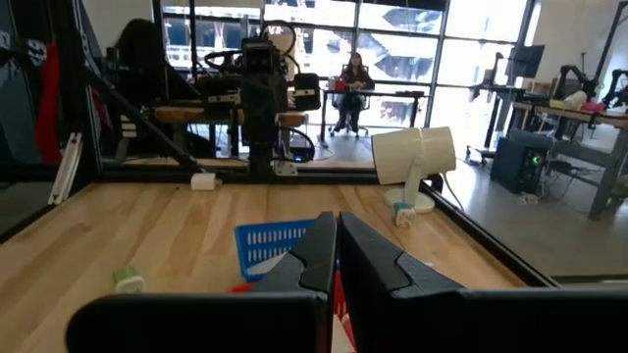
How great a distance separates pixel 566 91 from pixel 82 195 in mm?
4121

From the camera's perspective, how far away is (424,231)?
1.841 feet

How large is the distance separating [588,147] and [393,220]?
3239mm

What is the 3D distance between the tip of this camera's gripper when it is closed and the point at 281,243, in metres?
0.349

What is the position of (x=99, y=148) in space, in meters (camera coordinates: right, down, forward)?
(-0.451, -0.053, 0.671)

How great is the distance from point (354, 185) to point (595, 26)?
4144mm

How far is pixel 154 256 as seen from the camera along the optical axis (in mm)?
443

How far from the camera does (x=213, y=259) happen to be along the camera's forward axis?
44.7cm

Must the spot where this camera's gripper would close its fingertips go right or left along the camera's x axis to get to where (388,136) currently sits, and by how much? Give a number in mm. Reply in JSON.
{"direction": "right", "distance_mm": 137}

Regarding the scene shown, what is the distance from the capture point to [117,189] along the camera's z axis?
650mm

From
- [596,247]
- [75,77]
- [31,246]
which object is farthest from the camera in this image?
[596,247]

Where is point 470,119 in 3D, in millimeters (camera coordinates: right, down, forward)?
(2072, -711, 4160)

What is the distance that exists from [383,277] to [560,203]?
3756 mm

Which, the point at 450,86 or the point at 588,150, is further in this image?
the point at 450,86

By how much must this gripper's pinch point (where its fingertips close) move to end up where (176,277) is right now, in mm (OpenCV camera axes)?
(-184, 114, 297)

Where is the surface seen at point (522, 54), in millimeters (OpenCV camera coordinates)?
(2347, -1328, 3527)

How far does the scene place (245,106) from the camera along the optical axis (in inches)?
19.35

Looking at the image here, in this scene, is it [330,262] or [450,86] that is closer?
[330,262]

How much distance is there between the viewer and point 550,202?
3003 millimetres

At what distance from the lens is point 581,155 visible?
288.9cm

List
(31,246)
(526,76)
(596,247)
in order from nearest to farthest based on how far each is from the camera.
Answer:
1. (31,246)
2. (596,247)
3. (526,76)

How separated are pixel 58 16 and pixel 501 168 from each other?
3.667 m

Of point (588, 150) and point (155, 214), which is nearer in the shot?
point (155, 214)

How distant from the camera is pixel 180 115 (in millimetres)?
1635

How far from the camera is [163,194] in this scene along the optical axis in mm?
643

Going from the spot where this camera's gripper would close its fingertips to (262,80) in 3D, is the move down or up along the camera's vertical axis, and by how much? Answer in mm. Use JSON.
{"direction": "up", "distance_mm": 160}

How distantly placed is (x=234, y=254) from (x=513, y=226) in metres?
2.652
